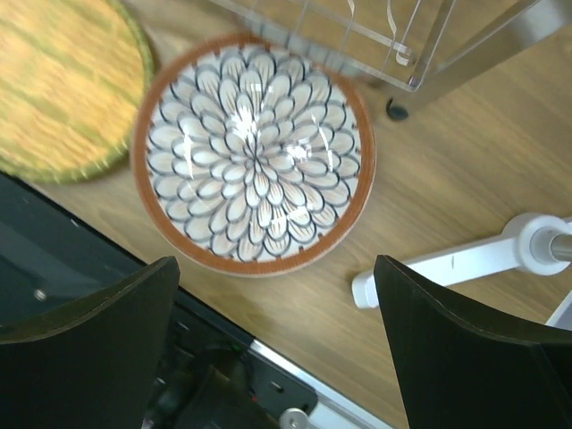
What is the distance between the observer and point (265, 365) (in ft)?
1.14

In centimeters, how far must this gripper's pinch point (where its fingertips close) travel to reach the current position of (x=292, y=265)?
15.5

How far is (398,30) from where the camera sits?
0.32 metres

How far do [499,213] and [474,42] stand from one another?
207 millimetres

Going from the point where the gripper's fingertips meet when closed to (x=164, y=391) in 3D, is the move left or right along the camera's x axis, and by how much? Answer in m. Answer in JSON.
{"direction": "left", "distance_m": 0.076}

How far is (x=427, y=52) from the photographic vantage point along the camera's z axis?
274mm

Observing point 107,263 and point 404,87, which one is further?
point 107,263

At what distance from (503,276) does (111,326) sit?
14.43 inches

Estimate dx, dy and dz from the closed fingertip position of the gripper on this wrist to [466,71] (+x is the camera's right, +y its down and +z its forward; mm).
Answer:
(115, -109, 63)

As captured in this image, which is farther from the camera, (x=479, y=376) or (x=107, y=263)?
(x=107, y=263)

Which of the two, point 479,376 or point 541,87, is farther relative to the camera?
point 541,87

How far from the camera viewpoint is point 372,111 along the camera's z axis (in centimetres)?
32.9

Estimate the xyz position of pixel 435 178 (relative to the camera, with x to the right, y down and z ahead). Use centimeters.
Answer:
(14.2, -3.7, 33.7)

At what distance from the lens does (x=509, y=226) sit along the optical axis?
0.34m

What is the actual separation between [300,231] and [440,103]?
0.590ft

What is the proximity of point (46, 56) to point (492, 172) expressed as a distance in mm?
426

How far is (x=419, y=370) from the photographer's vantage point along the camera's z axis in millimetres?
98

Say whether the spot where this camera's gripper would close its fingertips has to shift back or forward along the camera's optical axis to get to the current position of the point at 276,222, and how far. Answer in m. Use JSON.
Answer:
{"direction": "forward", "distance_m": 0.176}

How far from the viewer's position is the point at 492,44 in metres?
0.18

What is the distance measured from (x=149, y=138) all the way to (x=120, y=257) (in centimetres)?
12.0

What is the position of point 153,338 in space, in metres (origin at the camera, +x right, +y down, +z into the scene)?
(-0.047, 0.042, 0.121)

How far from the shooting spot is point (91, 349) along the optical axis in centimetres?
8.4

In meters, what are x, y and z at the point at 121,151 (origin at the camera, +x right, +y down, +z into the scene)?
(-0.145, -0.056, 0.302)

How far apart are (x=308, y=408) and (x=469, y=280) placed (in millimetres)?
207

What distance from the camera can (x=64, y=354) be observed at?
0.07 metres

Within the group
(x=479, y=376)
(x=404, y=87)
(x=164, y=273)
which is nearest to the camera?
(x=479, y=376)

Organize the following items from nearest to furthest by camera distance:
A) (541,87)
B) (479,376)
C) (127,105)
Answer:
(479,376)
(127,105)
(541,87)
